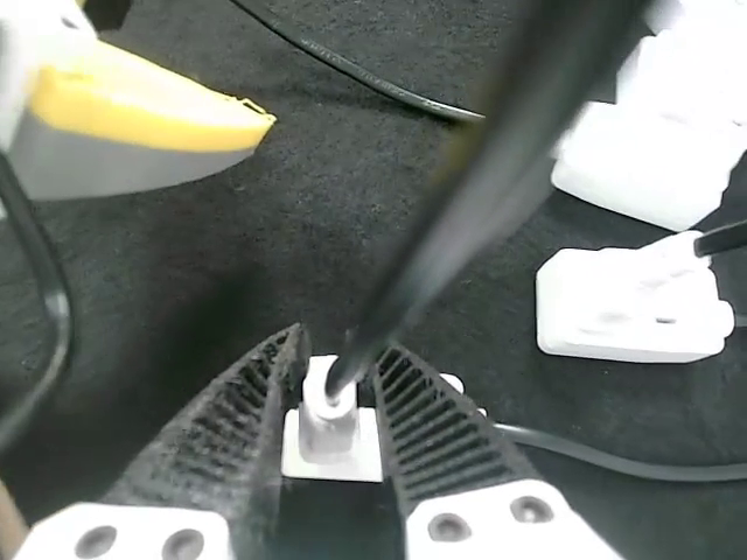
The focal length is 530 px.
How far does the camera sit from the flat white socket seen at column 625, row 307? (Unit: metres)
0.141 m
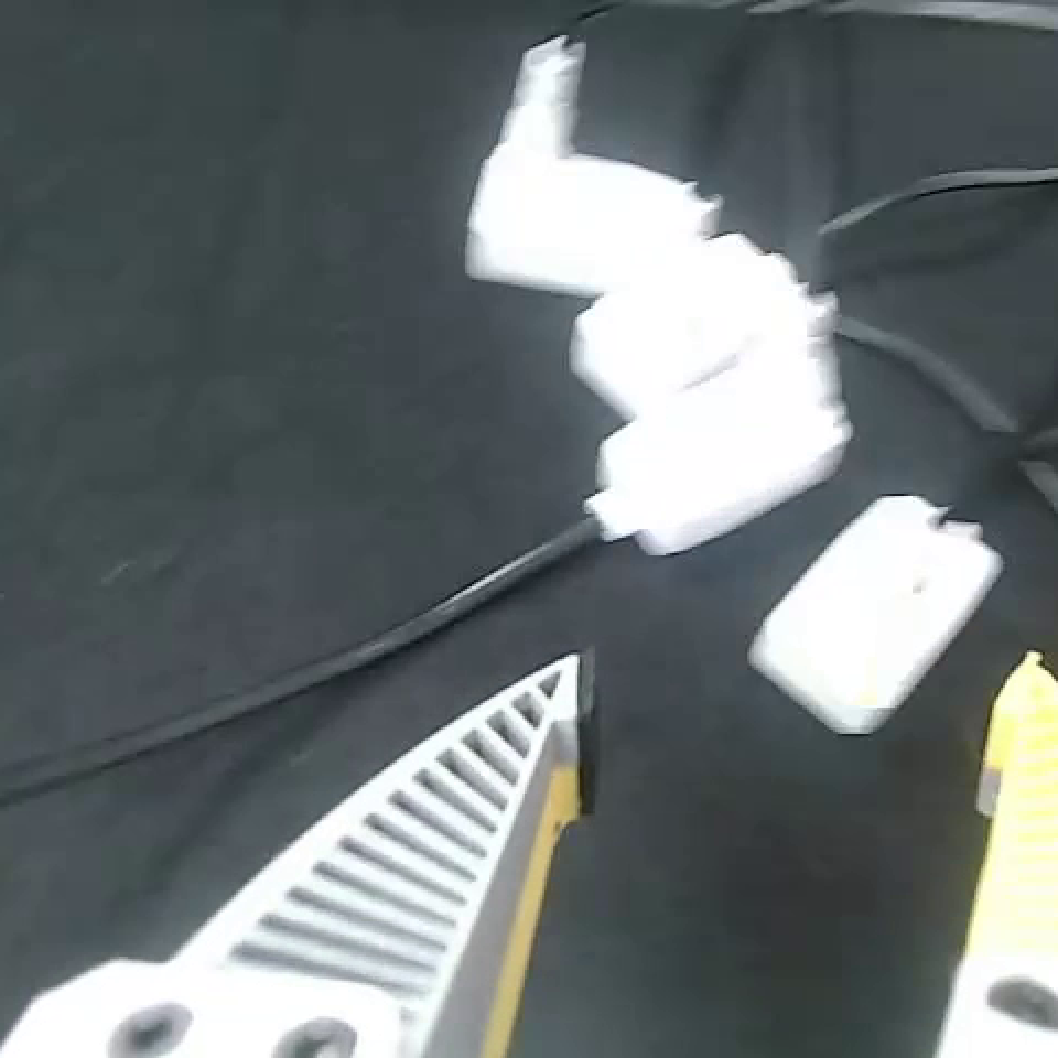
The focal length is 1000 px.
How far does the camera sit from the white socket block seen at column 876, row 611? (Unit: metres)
0.203 m
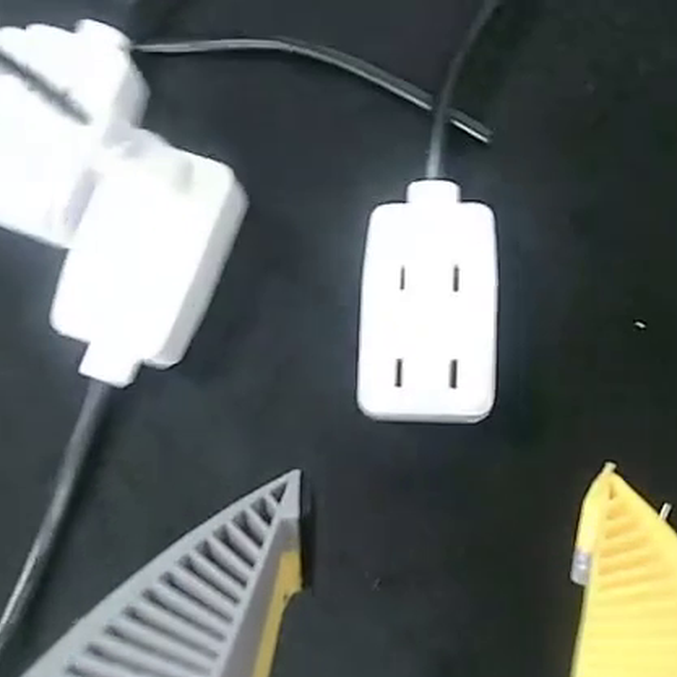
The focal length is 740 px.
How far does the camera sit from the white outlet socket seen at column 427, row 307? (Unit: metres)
0.163 m
